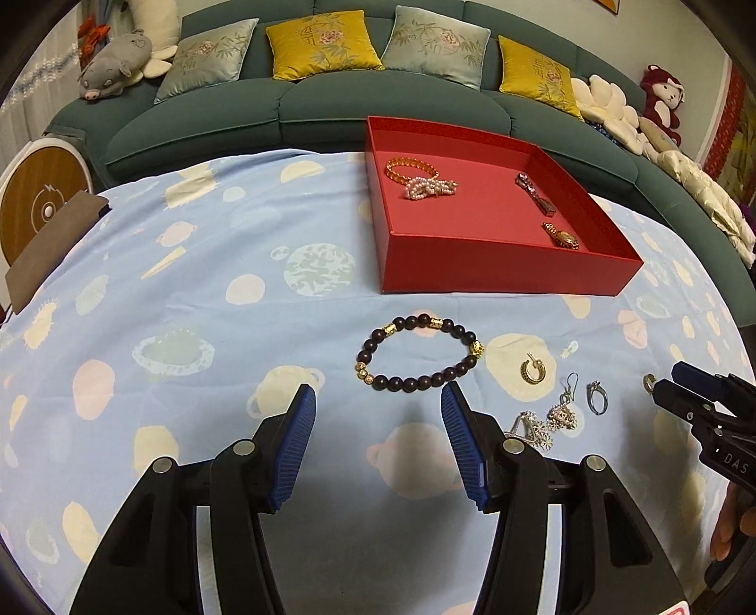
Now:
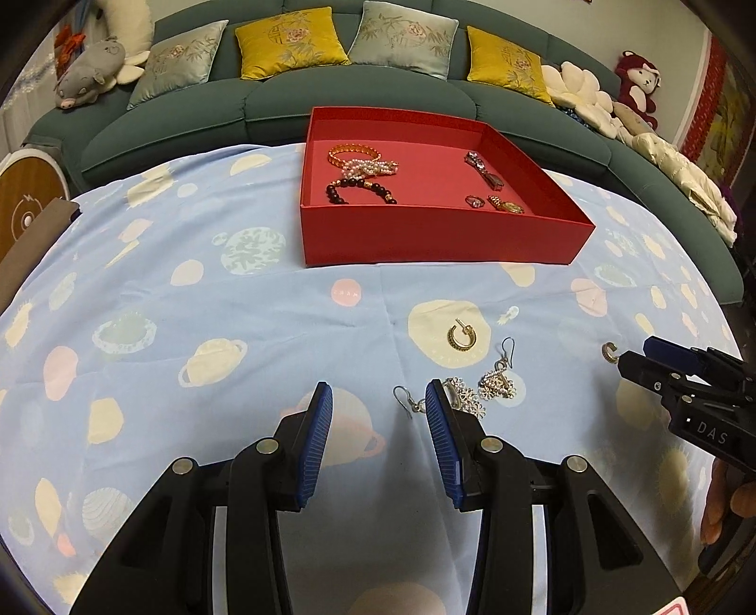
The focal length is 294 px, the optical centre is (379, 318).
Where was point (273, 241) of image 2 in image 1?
[341, 261]
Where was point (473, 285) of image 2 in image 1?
[539, 319]
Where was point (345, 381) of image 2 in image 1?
[427, 413]
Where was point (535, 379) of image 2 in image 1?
[591, 411]
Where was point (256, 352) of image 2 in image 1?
[335, 383]
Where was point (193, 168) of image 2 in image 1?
[238, 171]
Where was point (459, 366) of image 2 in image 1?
[532, 399]
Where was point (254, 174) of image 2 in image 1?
[309, 183]
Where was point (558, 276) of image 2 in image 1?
[608, 307]
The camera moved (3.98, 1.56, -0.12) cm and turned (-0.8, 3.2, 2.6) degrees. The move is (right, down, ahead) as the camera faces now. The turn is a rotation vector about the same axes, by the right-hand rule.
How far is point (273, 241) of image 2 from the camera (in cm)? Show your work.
Match in image 1: (341, 261)
Lens distortion: too large to triangulate
Depth ~ 20.8 cm
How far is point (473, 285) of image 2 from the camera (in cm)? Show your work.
Match in image 1: (539, 319)
Lens distortion: too large to triangulate
Depth ~ 20.0 cm
